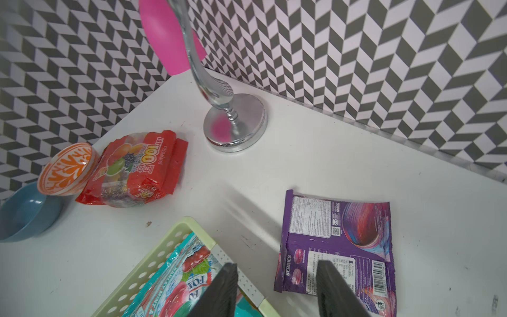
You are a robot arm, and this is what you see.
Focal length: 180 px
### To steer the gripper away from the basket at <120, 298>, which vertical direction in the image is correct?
Up

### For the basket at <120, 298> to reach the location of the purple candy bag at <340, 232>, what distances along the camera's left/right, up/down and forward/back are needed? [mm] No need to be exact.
309mm right, 70mm up and 35mm forward

